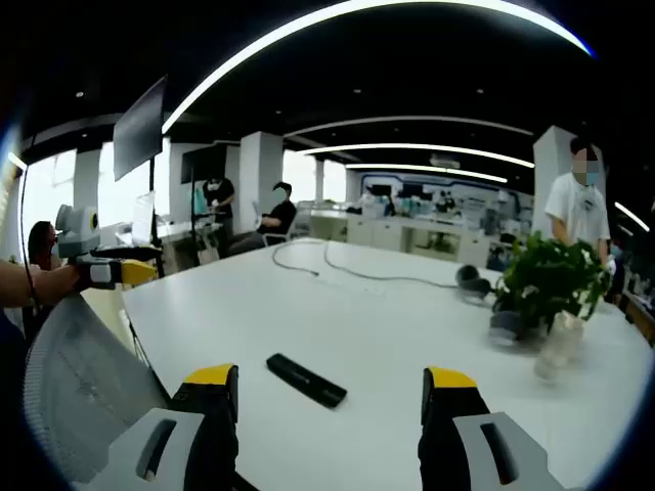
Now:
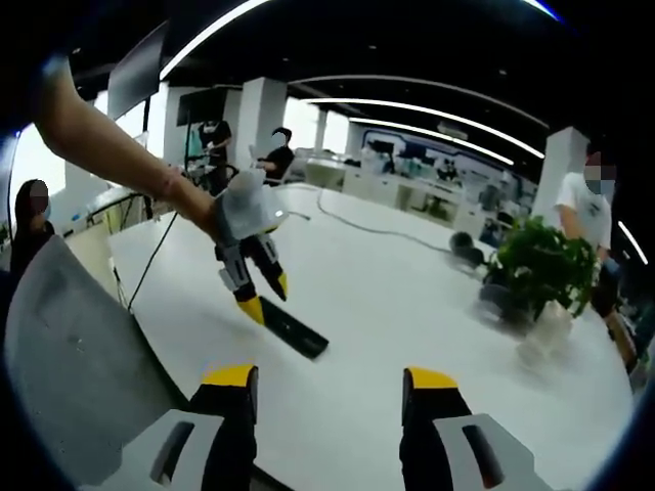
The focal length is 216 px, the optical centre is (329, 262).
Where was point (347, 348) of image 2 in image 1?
[364, 395]
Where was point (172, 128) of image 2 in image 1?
[177, 186]
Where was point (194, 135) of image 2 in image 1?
[199, 193]
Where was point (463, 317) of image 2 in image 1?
[476, 348]
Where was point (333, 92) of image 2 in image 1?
[327, 141]
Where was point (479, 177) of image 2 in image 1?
[477, 203]
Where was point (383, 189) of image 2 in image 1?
[386, 234]
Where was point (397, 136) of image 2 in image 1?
[393, 177]
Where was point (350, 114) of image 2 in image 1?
[346, 161]
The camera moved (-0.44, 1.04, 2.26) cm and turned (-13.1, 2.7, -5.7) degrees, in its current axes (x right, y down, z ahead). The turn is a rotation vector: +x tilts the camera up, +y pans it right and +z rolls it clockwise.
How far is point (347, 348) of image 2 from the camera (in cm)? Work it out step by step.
Same point in image 1: (364, 395)
Lens distortion: too large to triangulate
Estimated depth ≈ 31.5 cm
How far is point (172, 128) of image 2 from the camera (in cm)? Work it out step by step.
Same point in image 1: (177, 186)
Lens distortion: too large to triangulate
Estimated depth ≈ 216.4 cm
